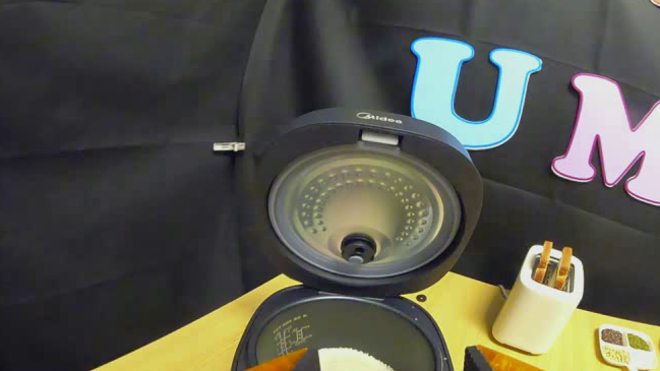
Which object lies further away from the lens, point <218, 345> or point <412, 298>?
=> Point <412, 298>
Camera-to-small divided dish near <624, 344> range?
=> 378 millimeters
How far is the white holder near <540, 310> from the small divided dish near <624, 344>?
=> 288 millimeters
